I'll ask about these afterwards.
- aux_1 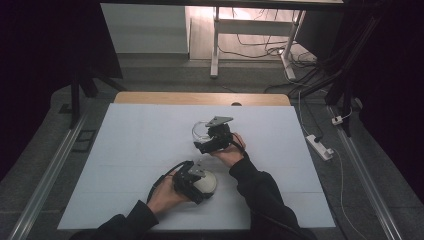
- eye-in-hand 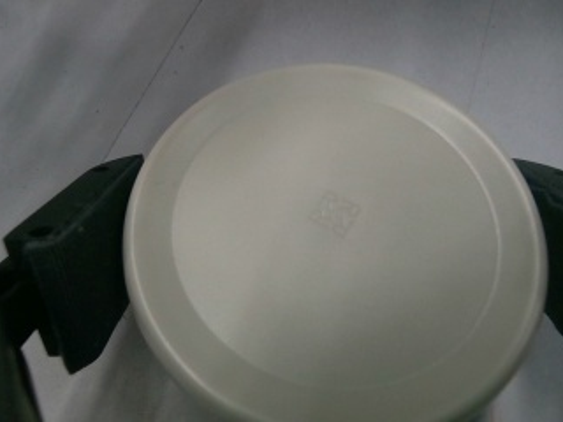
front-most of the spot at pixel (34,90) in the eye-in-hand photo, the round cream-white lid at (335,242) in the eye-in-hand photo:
The round cream-white lid at (335,242) in the eye-in-hand photo.
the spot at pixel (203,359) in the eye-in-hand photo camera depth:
6 centimetres.
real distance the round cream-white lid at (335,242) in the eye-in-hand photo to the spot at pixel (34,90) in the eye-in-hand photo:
13 centimetres.
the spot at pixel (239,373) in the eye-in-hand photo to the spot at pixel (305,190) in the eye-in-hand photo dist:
4 centimetres.
